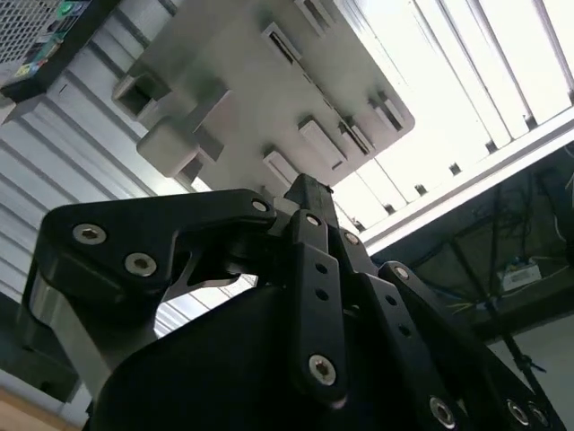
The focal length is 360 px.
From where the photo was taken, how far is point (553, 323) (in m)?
1.544

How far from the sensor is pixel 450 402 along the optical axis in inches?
2.75

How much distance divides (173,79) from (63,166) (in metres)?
0.169

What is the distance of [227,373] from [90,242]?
0.039m

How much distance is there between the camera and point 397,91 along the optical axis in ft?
1.094

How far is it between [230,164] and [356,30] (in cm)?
17.2

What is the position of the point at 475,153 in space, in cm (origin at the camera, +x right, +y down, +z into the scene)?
(19.6, -6.1, 36.3)

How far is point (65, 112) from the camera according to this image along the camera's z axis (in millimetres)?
354

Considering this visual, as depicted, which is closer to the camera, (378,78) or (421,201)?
(378,78)

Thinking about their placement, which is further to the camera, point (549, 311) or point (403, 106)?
point (549, 311)

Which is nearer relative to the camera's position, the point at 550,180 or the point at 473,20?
the point at 473,20

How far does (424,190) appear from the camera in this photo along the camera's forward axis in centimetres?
39.1

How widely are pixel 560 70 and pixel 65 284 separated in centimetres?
40.9

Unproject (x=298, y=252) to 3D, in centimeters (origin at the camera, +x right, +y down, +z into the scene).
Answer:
(0.3, 1.1, 9.7)

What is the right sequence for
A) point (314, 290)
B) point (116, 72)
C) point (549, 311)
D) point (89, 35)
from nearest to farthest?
point (314, 290), point (89, 35), point (116, 72), point (549, 311)

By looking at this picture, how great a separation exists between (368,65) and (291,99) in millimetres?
74

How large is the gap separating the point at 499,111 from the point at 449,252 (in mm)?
1157

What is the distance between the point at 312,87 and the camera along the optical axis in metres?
0.325

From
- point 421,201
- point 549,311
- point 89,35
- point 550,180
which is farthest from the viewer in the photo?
point 549,311

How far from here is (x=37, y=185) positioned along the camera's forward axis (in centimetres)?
40.0

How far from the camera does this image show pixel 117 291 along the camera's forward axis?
69 millimetres

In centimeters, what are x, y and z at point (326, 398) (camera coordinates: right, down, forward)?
(0.7, 3.2, 6.1)

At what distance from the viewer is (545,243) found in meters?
1.362
